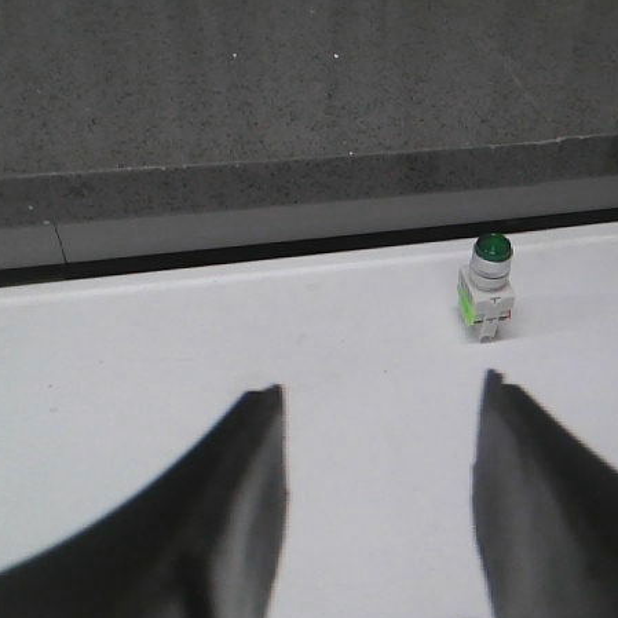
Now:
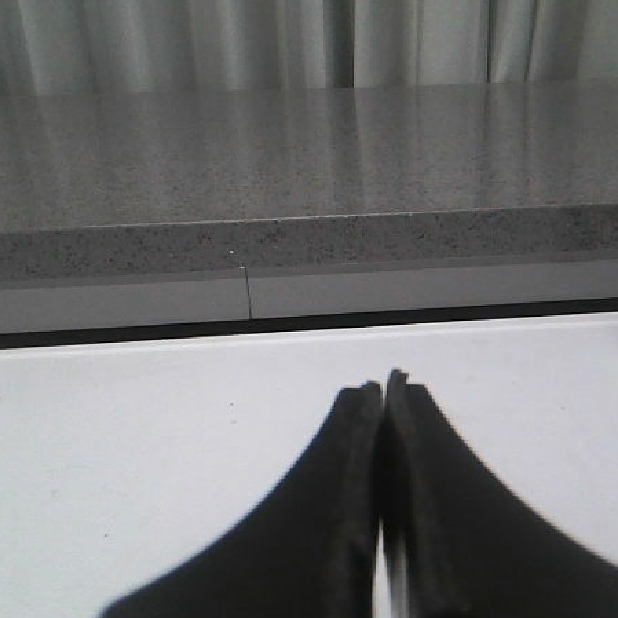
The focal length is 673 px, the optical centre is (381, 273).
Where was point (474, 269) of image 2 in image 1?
[309, 210]
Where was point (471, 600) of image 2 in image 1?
on the gripper
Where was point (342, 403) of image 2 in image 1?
on the gripper
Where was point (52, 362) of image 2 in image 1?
out of view
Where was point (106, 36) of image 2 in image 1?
out of view
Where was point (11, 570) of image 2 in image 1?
out of view
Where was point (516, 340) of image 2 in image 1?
[350, 283]
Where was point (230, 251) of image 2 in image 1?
[29, 206]
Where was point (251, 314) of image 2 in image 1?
[65, 258]
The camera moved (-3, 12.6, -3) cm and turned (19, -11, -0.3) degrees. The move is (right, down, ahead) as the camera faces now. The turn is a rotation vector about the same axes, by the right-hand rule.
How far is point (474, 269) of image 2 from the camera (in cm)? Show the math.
In image 1: (309, 210)
Lens distortion: small
Corrected for the turn = (309, 210) rotated by (-19, 11, 0.3) degrees = (439, 437)
Parallax in y = 437 - 269 = 168 px
Pixels from centre = 437 - 273 = 164 px
Depth = (focal length · move down - pixels from centre · move ahead) / parallax = (673 · 12.6 - 164 · (-3)) / 168 = (8479.8 - (-492)) / 168 = 8971.8 / 168 = 53.4 cm
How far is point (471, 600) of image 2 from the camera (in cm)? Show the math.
In image 1: it moves with the camera, so can't triangulate
Estimated depth ≈ 6.0 cm
